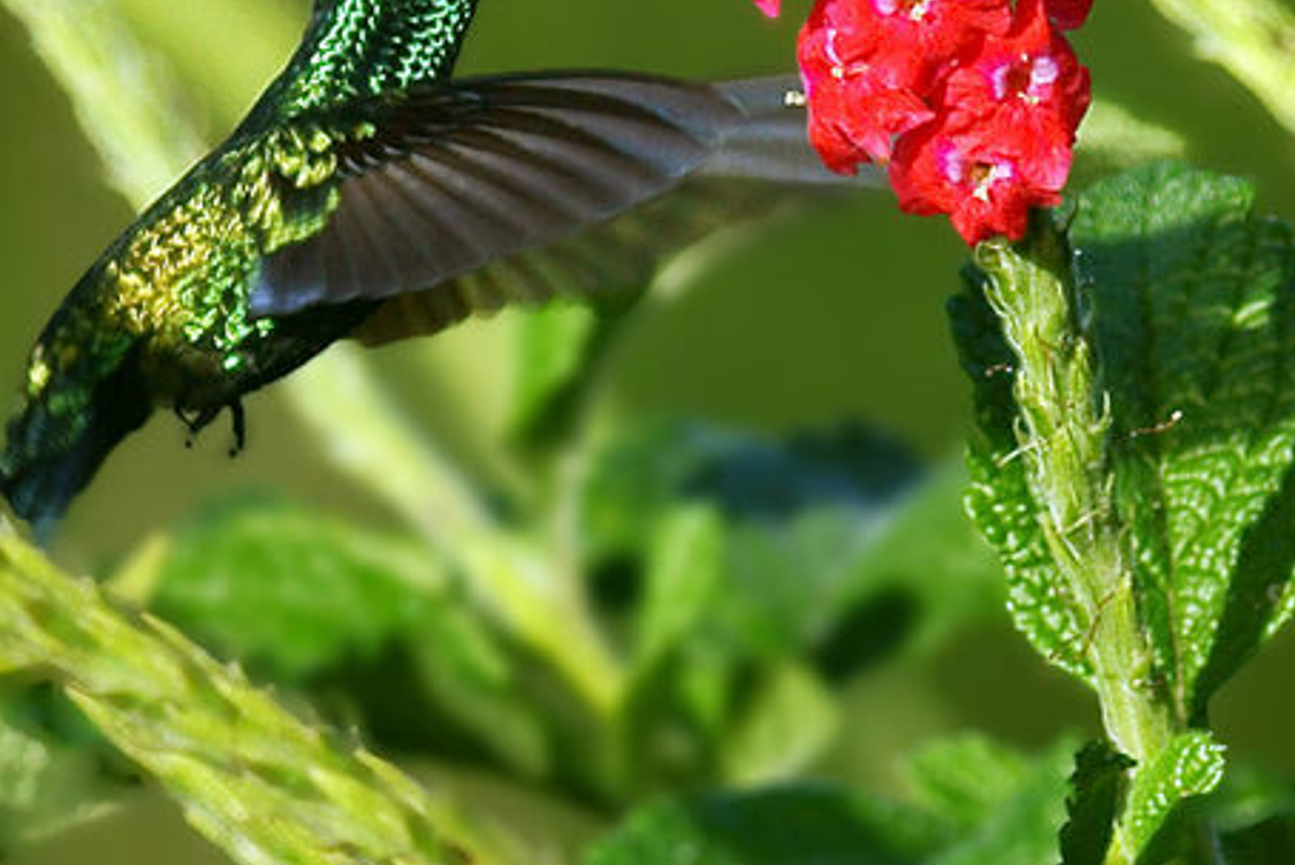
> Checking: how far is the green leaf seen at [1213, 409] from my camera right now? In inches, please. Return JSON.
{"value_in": 15.4}
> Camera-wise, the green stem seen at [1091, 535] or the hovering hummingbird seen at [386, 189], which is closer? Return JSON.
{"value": "green stem"}
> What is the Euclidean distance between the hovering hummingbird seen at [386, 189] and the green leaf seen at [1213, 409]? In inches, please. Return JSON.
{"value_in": 3.5}
